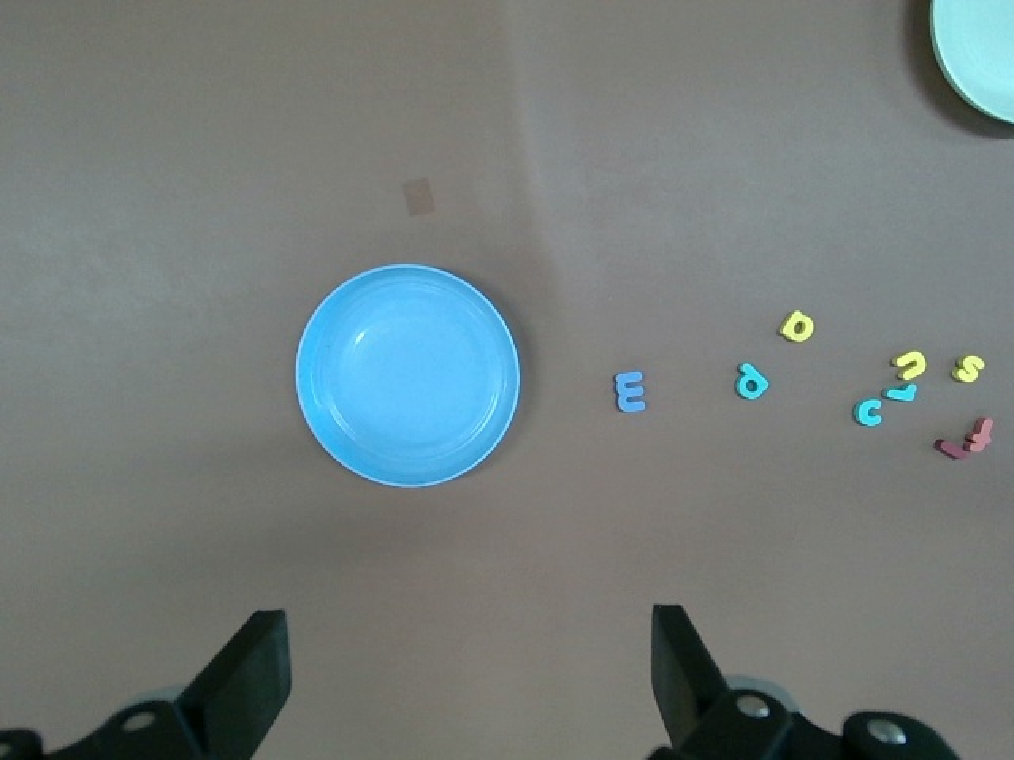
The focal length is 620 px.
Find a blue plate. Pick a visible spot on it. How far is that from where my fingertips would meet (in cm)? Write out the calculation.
Where the fingertips would meet: pixel (473, 618), depth ≈ 16.4 cm
Blue plate: pixel (409, 376), depth ≈ 56.1 cm
Ahead = object depth - fingertip depth = 56.1 - 16.4 = 39.7 cm
Right of the fingertips ≈ -8.3 cm
Down from the fingertips ≈ -7.2 cm
Straight-line distance = √(ahead² + right² + down²) = √(39.7² + (-8.3)² + (-7.2)²) = 41.2 cm
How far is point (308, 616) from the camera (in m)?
0.60
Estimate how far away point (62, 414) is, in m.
0.57
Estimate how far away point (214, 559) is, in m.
0.59
